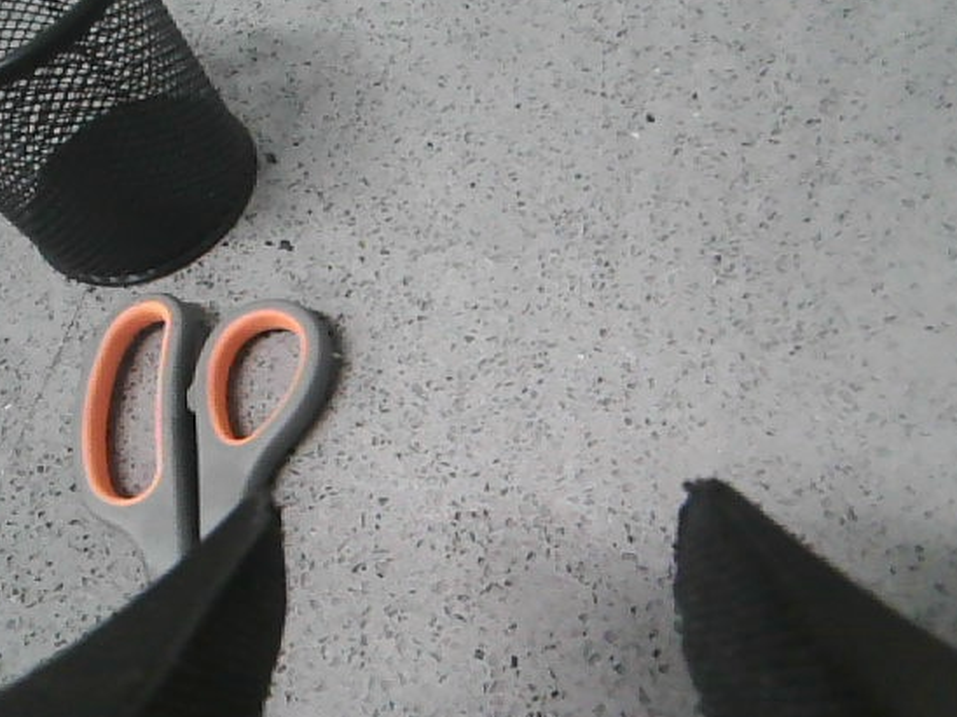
How much is the width of the scissors at (x=210, y=464)? Answer: around 7.9 cm
